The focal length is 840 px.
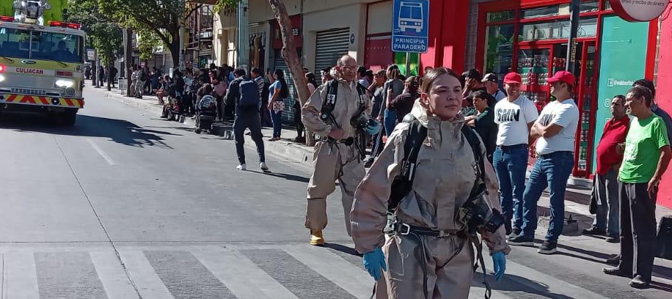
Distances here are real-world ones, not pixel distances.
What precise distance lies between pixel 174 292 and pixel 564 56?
975 centimetres

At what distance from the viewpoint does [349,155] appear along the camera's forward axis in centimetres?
837

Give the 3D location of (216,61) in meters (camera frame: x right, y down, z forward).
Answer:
(-5.51, -4.11, 39.94)

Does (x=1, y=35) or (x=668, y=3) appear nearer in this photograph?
(x=668, y=3)

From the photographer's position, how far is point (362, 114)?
8.33 meters

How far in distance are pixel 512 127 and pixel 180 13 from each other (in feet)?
96.5

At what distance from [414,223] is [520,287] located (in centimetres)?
323

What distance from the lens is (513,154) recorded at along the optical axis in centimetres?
915

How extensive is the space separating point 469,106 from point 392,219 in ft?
18.2

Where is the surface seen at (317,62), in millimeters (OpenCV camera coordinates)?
(-543, -2602, 25451)

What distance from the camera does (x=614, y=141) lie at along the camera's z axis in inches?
327

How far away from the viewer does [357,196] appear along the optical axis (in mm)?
4114

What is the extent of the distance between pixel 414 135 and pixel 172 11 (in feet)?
109

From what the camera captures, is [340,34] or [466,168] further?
[340,34]

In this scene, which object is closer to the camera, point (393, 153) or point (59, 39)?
point (393, 153)

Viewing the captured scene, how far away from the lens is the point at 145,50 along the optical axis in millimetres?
48496

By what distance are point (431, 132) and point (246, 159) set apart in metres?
12.3

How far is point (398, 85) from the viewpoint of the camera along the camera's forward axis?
597 inches

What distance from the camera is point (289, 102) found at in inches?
1056

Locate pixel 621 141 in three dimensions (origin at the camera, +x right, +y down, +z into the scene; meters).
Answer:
(2.86, -0.09, 8.28)

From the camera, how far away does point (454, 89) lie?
409 cm

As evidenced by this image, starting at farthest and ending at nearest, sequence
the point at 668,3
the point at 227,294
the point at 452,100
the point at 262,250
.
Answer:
1. the point at 668,3
2. the point at 262,250
3. the point at 227,294
4. the point at 452,100

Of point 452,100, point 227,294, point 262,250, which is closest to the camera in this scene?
point 452,100
